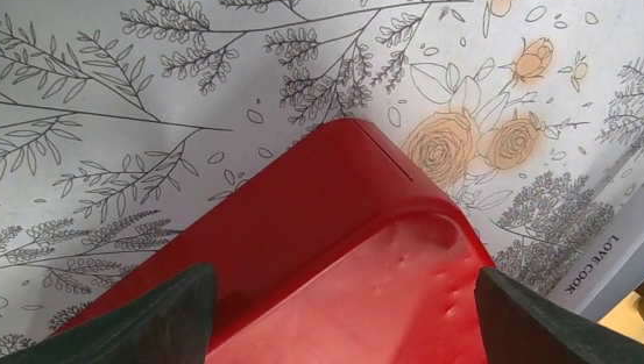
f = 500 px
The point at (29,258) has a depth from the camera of 18.0 cm.
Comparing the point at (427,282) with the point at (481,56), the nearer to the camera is the point at (427,282).
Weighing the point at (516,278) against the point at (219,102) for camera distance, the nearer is the point at (219,102).
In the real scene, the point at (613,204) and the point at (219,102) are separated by 23.5 cm, point to point.
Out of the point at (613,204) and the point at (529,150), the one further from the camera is the point at (613,204).
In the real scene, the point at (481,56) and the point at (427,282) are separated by 9.9 cm, point to point.
